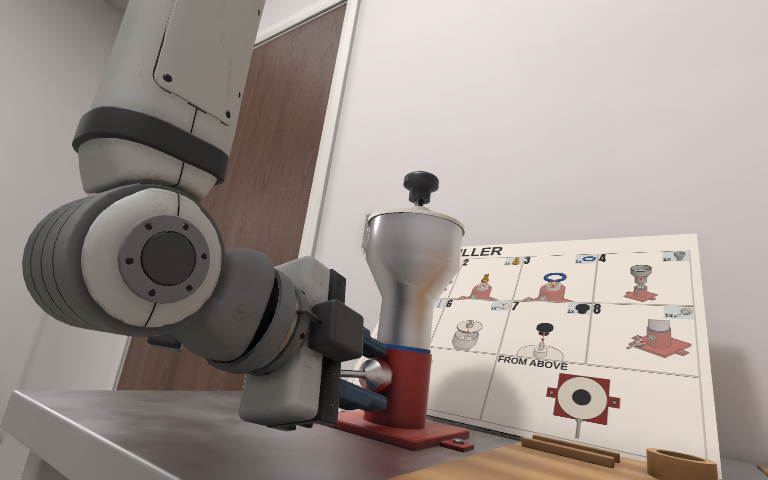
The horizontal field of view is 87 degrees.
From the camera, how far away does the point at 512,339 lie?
0.514 meters

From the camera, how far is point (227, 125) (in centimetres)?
22.4

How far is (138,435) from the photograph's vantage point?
0.838 feet

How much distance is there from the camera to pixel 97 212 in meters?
0.168

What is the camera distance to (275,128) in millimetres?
1324

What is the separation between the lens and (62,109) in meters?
2.060

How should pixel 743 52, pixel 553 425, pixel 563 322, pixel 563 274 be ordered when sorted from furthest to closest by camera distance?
pixel 743 52, pixel 563 274, pixel 563 322, pixel 553 425

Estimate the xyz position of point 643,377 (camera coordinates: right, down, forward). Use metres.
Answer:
(0.265, 0.140, 0.410)

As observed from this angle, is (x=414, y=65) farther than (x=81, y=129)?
Yes

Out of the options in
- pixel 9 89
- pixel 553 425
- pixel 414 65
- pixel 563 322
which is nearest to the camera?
pixel 553 425

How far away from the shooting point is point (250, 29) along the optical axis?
24.1cm

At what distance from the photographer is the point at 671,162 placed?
25.45 inches

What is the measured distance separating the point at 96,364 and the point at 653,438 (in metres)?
1.794

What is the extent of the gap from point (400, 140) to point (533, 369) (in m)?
0.669

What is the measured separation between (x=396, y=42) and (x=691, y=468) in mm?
1108

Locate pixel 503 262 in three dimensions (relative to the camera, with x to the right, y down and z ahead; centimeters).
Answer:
(18.6, 3.5, 62.5)

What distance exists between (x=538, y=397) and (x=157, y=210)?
422 millimetres

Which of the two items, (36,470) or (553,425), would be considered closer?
(36,470)

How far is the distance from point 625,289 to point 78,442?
54.9 cm

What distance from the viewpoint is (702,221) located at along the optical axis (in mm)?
600

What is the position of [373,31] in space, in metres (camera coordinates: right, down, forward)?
(-0.031, -0.613, 1.182)

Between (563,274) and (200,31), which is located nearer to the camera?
(200,31)

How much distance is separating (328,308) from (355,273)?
680 millimetres
